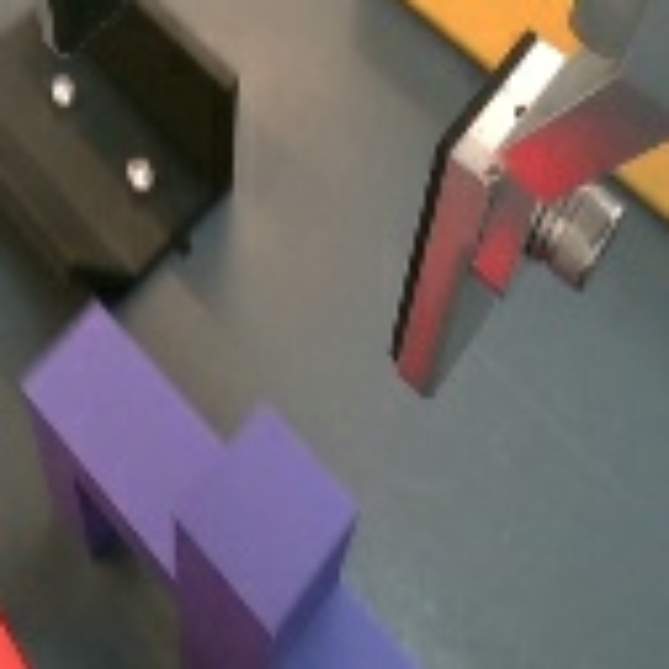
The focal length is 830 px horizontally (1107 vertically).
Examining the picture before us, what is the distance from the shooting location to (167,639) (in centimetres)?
27.1

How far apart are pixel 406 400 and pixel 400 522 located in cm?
3.7

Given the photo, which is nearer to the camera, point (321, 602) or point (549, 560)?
point (321, 602)

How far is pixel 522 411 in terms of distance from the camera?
327 millimetres

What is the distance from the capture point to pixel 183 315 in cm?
32.3

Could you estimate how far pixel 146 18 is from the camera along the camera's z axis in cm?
32.2

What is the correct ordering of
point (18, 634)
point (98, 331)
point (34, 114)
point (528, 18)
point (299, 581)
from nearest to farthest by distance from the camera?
point (299, 581), point (98, 331), point (18, 634), point (34, 114), point (528, 18)

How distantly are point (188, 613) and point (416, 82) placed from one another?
9.38 inches

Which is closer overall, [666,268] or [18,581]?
[18,581]

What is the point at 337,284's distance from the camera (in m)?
0.34

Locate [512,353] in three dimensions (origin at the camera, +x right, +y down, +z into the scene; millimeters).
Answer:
(67, 5, 337)

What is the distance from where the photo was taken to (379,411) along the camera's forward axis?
31.8 cm

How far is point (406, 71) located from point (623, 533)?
0.590ft

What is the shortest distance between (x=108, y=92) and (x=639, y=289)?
9.11 inches

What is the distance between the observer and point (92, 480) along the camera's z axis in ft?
0.72

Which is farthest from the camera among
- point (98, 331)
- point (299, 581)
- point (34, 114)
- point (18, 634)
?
point (34, 114)

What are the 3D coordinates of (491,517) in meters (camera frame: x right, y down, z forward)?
(0.054, 0.049, 0.307)

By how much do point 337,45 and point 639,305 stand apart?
158 millimetres

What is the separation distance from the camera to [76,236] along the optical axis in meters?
0.30

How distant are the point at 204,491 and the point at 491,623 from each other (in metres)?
0.14

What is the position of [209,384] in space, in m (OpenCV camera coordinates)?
(-0.048, 0.014, 0.312)

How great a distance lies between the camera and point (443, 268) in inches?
5.21

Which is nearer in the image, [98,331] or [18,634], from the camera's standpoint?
[98,331]
